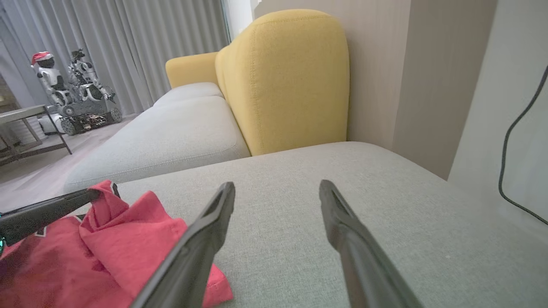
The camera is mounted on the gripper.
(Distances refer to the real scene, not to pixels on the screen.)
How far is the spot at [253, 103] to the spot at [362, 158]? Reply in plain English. Taking depth into account, the spot at [253, 103] and the spot at [362, 158] are 326 mm apart.
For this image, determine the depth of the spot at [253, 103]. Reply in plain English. Looking through the camera, the spot at [253, 103] is about 582 mm away.
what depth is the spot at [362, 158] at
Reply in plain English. Looking through the camera, the spot at [362, 158] is about 427 mm away.
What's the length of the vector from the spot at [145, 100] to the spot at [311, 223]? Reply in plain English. Measured point to point, the spot at [145, 100] and the spot at [311, 223] are 3915 mm apart.
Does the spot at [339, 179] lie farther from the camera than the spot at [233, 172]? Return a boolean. false
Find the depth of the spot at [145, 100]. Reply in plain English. In this image, the depth of the spot at [145, 100] is roughly 3345 mm.
